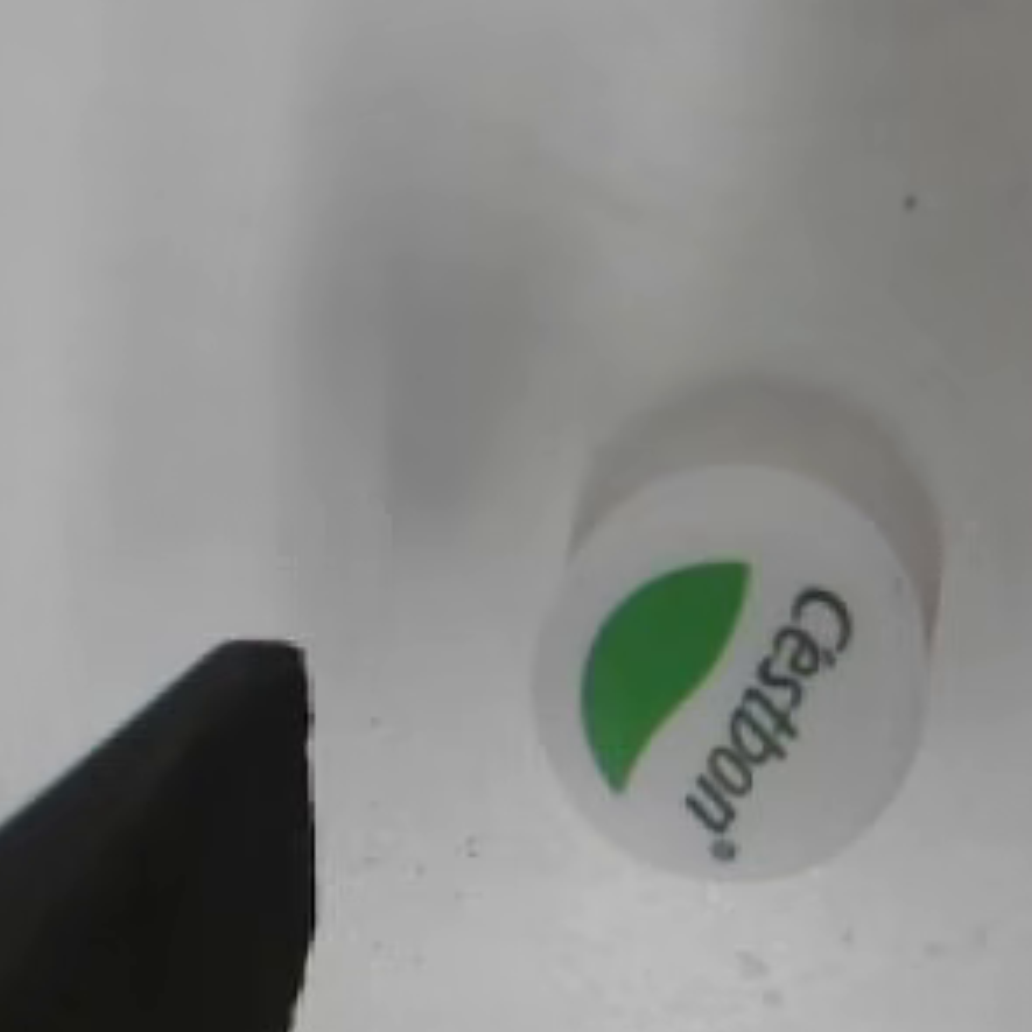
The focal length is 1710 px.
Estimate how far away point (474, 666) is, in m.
0.146
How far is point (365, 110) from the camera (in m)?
0.137
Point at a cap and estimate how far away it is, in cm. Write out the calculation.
Location: (736, 669)
Edges: (685, 871), (805, 392)
Span in pixels = sqrt((805 - 685)**2 + (871 - 392)**2) = 494 px
True span ~ 3.9 cm
Distance = focal length * true span / span in pixels = 1710 * 3.9 / 494 = 13.5 cm
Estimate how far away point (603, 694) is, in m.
0.134
